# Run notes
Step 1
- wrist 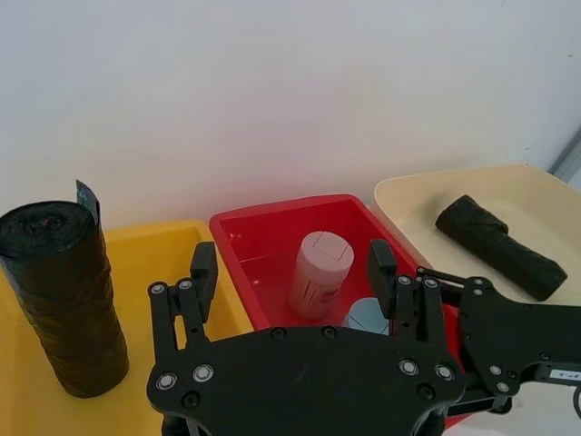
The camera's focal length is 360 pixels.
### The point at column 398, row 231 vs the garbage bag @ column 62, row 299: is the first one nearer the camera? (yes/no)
No.

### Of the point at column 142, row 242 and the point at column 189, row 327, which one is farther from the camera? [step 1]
The point at column 142, row 242.

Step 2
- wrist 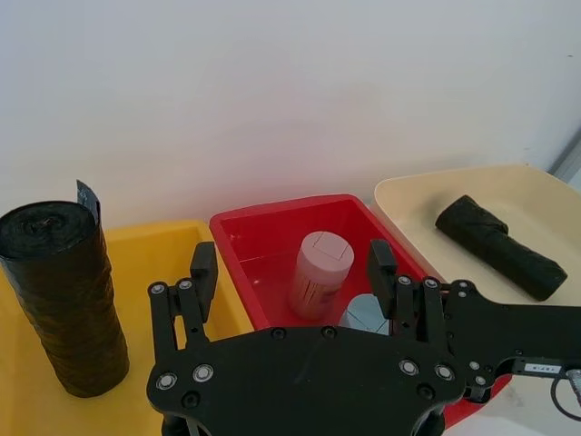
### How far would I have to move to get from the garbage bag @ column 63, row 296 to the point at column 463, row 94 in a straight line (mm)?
~505 millimeters.

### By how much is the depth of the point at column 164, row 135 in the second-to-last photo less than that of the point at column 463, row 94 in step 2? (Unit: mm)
159 millimeters.

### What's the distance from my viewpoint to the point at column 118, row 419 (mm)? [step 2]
~263 millimeters.

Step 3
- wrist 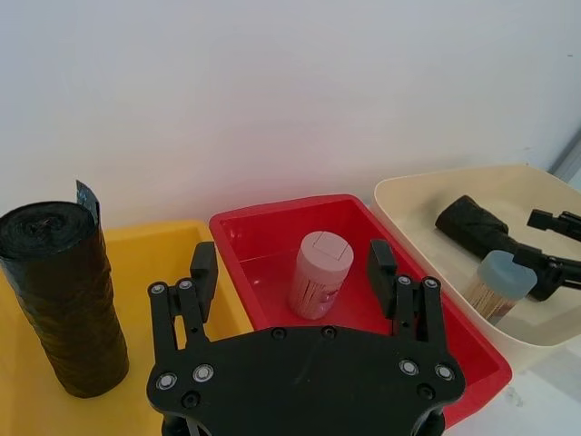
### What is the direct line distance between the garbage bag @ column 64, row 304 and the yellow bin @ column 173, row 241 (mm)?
~143 millimeters.

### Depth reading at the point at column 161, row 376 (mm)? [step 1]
~107 millimeters.

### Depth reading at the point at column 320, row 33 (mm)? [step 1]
~335 millimeters.

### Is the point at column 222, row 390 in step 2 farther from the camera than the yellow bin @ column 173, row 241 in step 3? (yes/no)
No.

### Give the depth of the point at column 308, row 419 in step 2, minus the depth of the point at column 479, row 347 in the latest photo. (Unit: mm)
-201 millimeters.

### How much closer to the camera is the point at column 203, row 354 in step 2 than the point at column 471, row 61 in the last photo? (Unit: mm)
342 millimeters.

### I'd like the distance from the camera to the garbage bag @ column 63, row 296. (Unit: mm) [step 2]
~189 millimeters.

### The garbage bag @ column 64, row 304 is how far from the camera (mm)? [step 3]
~193 millimeters.

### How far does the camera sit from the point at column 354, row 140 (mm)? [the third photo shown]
~445 millimeters.

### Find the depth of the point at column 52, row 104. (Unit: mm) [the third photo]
~267 millimeters.

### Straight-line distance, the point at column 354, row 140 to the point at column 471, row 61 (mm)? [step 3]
~182 millimeters.

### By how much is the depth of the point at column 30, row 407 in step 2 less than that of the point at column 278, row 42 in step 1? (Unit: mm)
62 millimeters.

